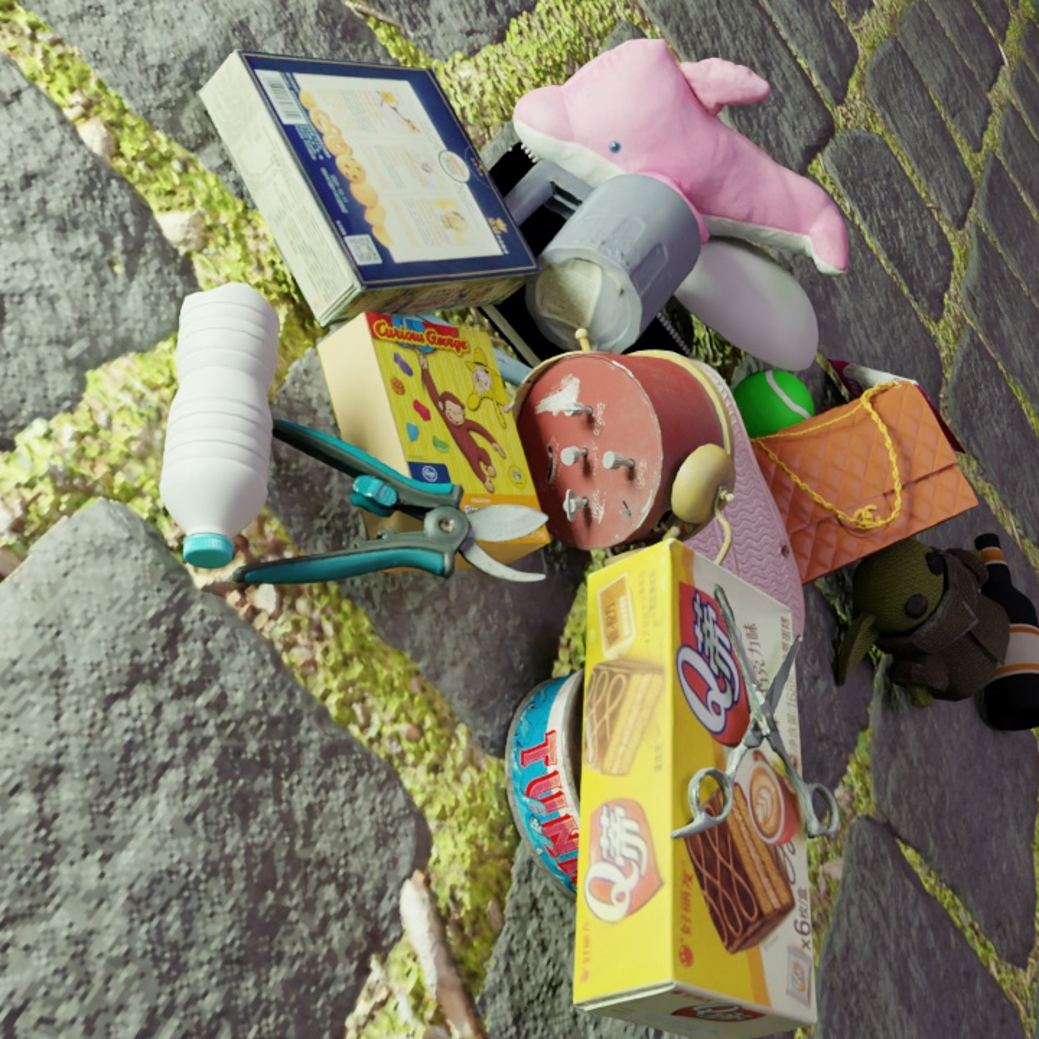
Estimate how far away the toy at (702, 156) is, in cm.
94.3
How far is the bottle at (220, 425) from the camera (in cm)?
59.1
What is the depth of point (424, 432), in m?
0.679
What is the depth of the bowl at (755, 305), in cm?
100.2
